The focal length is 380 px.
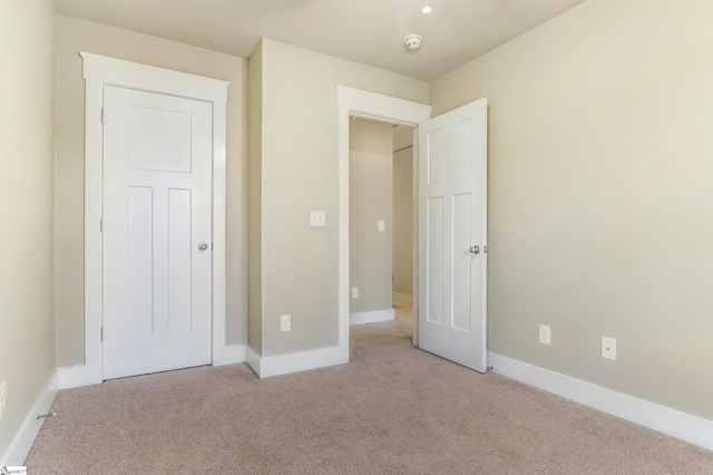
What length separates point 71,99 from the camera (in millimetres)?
2471

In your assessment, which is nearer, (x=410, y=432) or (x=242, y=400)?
(x=410, y=432)

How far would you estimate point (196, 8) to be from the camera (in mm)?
2342

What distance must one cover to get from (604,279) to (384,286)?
263 centimetres

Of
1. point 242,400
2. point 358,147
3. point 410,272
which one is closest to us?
point 242,400

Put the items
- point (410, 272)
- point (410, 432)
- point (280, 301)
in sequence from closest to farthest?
1. point (410, 432)
2. point (280, 301)
3. point (410, 272)

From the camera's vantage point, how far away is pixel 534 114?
255cm

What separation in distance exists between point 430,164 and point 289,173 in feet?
3.94

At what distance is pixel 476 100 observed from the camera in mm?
2910

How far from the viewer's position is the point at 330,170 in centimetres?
297

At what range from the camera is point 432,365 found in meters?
2.92

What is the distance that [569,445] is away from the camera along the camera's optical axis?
1.79m

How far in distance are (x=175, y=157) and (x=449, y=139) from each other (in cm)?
208

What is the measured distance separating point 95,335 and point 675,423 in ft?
11.1

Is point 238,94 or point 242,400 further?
point 238,94

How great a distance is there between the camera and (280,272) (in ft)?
9.10

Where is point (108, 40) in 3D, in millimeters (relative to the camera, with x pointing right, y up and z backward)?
(-1675, 1329, -2564)

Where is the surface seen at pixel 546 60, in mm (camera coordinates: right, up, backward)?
(1242, 1154, -2480)

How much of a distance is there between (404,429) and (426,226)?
5.76 ft

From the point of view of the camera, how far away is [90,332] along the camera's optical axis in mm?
2510

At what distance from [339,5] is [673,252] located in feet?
7.49

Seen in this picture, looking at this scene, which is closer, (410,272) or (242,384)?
(242,384)

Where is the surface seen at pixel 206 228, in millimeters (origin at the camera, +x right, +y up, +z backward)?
(-1139, 72, -2885)
